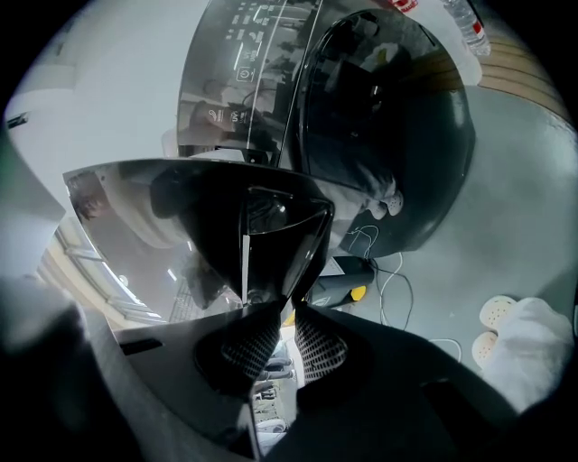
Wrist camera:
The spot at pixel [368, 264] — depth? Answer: 786 mm.
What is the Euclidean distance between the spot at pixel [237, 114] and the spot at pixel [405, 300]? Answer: 926 mm.
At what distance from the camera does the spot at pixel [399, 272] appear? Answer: 590 mm.
